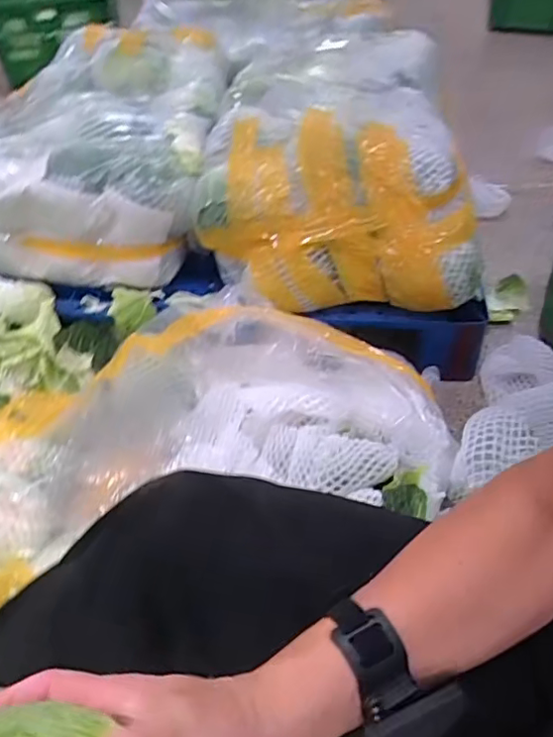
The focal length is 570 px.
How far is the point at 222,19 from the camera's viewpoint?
1.611 metres

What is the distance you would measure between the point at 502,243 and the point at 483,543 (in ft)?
4.026

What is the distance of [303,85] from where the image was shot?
42.05 inches

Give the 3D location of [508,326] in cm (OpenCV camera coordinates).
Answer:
(47.3, -8.6, 116.9)

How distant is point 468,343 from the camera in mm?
1127

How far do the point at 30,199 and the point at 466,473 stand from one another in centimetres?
81.2

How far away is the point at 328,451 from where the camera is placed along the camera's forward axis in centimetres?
76.6

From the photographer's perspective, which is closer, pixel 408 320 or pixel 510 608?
pixel 510 608

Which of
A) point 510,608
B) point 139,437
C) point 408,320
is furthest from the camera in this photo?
point 408,320

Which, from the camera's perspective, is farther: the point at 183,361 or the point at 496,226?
the point at 496,226

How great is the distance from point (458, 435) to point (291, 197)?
1.618 feet

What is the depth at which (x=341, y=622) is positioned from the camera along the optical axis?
1.165 feet

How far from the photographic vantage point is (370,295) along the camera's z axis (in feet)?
3.195

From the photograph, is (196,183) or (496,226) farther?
(496,226)

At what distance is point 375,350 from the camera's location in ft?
2.940

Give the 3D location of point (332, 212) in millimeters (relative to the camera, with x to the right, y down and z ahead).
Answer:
(89, -249, 915)

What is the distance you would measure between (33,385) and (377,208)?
2.165 feet

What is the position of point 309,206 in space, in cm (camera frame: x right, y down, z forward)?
(5.3, -25.7, 91.0)

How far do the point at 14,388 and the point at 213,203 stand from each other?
462 millimetres

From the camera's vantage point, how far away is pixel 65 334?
1.055 metres

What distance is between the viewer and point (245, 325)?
0.868 m

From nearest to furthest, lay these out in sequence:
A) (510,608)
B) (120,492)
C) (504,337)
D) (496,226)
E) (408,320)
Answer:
(510,608)
(120,492)
(408,320)
(504,337)
(496,226)

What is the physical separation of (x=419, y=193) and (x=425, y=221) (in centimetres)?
4.4
